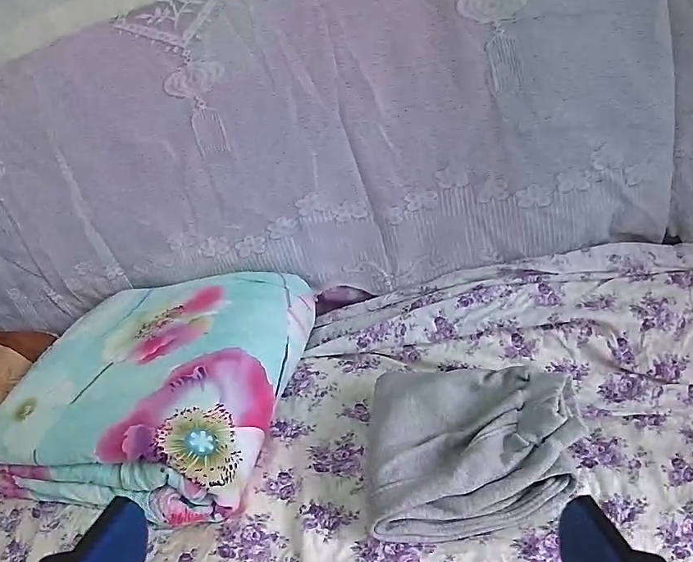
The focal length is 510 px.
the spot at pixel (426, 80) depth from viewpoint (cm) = 69.1
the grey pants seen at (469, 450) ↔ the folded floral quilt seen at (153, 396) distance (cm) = 37.7
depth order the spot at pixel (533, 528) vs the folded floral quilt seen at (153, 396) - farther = folded floral quilt seen at (153, 396)
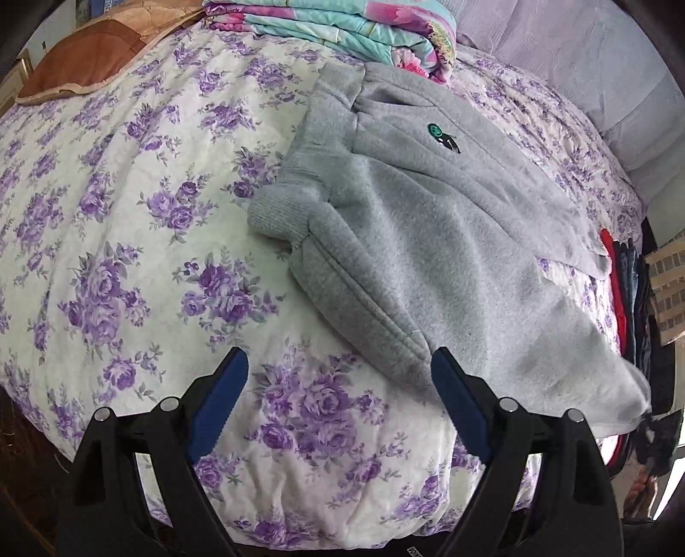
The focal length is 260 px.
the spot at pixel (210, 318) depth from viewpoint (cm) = 14.5
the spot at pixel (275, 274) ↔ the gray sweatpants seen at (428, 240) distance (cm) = 10.6
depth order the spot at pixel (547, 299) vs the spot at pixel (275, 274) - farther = spot at pixel (547, 299)
